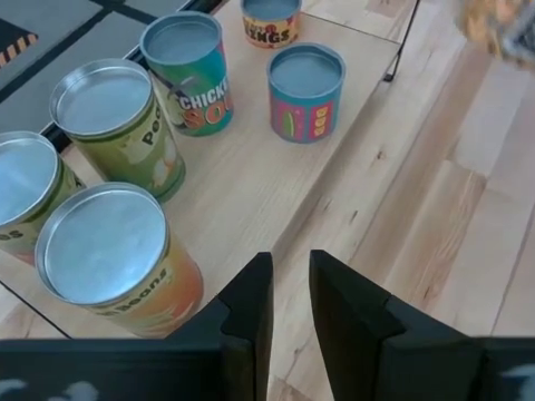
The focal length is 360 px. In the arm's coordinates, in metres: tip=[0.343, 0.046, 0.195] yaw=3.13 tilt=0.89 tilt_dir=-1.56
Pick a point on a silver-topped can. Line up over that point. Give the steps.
Silver-topped can: pixel (9, 182)
Where the gripper would land: (278, 361)
Gap right in the picture ≈ -0.159 m
Gap up in the picture ≈ 0.081 m
Picture right, in the arm's axes = (cos(yaw), sin(yaw)) = (cos(3.13), sin(3.13)) = (-1.000, 0.012)
Picture up, in the arm's axes = (-sin(yaw), cos(yaw)) = (-0.012, -1.000)
Move = gap right × picture right + gap up × picture up = -0.159 × (-1.000, 0.012) + 0.081 × (-0.012, -1.000) = (0.158, -0.083) m
Target = tip + move = (0.343, 0.046) + (0.158, -0.083) = (0.501, -0.037) m
Length of the move = √(0.158² + (-0.083)²) = 0.178 m
Lined up to begin with (within 0.02 m)? 0.178 ≥ 0.02, so no
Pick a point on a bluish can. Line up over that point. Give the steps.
Bluish can: pixel (305, 67)
Where the gripper would land: (278, 361)
Gap right in the picture ≈ 0.030 m
Gap up in the picture ≈ 0.213 m
Picture right, in the arm's axes = (cos(yaw), sin(yaw)) = (cos(3.13), sin(3.13)) = (-1.000, 0.012)
Picture up, in the arm's axes = (-sin(yaw), cos(yaw)) = (-0.012, -1.000)
Move = gap right × picture right + gap up × picture up = 0.030 × (-1.000, 0.012) + 0.213 × (-0.012, -1.000) = (-0.033, -0.213) m
Target = tip + move = (0.343, 0.046) + (-0.033, -0.213) = (0.310, -0.167) m
Length of the move = √((-0.033)² + (-0.213)²) = 0.216 m
Lined up to begin with (within 0.02 m)? 0.216 ≥ 0.02, so no
